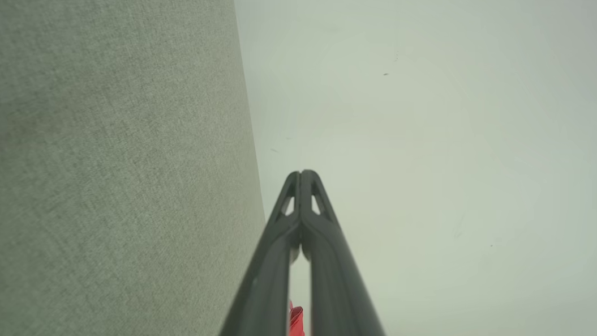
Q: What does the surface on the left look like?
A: A plain grey, finely speckled surface.
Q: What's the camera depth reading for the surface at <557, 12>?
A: 39.2cm.
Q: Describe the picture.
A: A dark two-fingered gripper points toward the edge between a speckled grey surface and a pale, smooth area, with a bit of something red partly hidden near the bottom.
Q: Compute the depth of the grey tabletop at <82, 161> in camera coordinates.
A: 14.7cm.
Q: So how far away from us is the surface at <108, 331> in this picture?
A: 16.4cm.
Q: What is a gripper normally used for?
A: It is used to grasp and hold objects.
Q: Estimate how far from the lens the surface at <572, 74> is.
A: 42.4cm.
